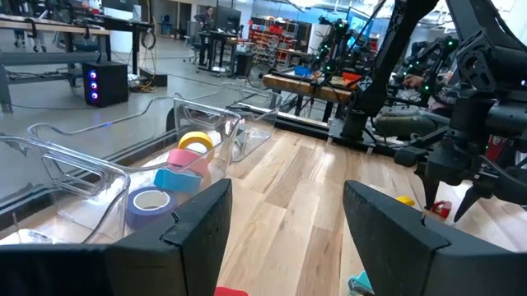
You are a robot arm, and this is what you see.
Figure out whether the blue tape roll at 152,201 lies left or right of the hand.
left
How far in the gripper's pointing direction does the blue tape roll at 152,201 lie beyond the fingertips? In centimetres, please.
19.4 centimetres
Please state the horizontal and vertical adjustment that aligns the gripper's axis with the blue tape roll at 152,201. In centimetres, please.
left by 15.2 centimetres, down by 11.9 centimetres
